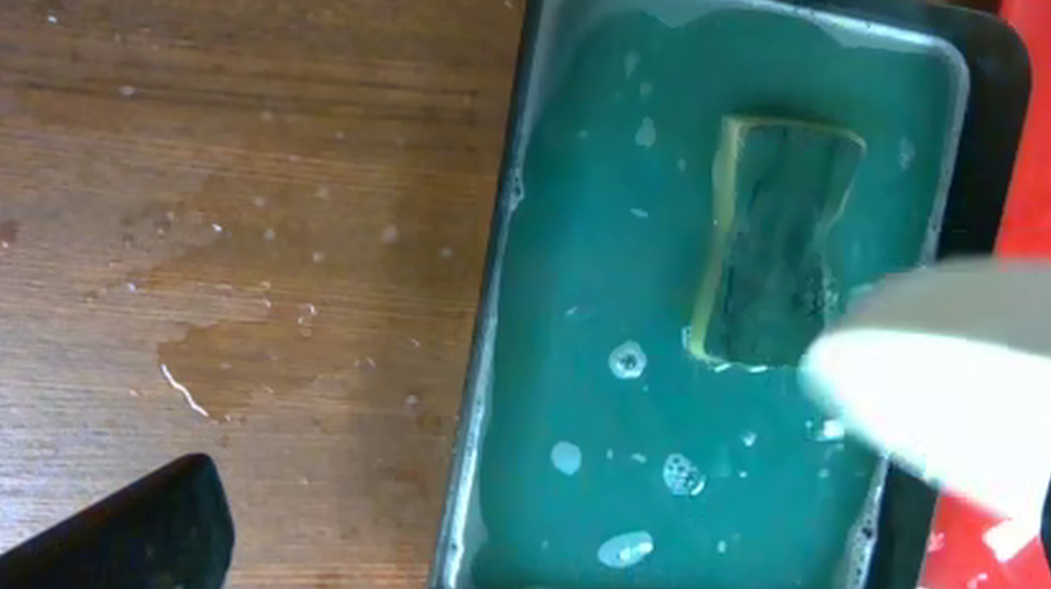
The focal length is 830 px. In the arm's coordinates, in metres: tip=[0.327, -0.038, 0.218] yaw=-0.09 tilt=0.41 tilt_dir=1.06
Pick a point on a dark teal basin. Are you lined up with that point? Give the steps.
Dark teal basin: at (526, 253)
Where the gripper would land: (538, 241)
Gap right in the image ≈ -0.005 m
Gap up in the image ≈ -0.004 m
Image right, in the arm's axes = (cos(yaw), sin(yaw)) = (cos(-0.09), sin(-0.09)) = (0.996, -0.090)
Image up, in the arm's axes = (-sin(yaw), cos(yaw)) = (0.090, 0.996)
Move = gap right × image right + gap up × image up = -0.005 × (0.996, -0.090) + (-0.004) × (0.090, 0.996) = (-0.005, -0.004) m
Target = tip + move = (0.327, -0.038) + (-0.005, -0.004) = (0.322, -0.042) m
Distance to move = √((-0.005)² + (-0.004)²) = 0.006 m
Lined up (within 0.02 m)? 0.006 < 0.02, so yes
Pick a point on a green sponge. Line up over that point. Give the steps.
Green sponge: at (774, 240)
Where the gripper would land: (538, 241)
Gap right in the image ≈ 0.088 m
Gap up in the image ≈ 0.001 m
Image right, in the arm's axes = (cos(yaw), sin(yaw)) = (cos(-0.09), sin(-0.09)) = (0.996, -0.090)
Image up, in the arm's axes = (-sin(yaw), cos(yaw)) = (0.090, 0.996)
Move = gap right × image right + gap up × image up = 0.088 × (0.996, -0.090) + 0.001 × (0.090, 0.996) = (0.088, -0.007) m
Target = tip + move = (0.327, -0.038) + (0.088, -0.007) = (0.415, -0.045) m
Distance to move = √(0.088² + (-0.007)²) = 0.088 m
Lined up already (within 0.02 m)? 0.088 ≥ 0.02, so no
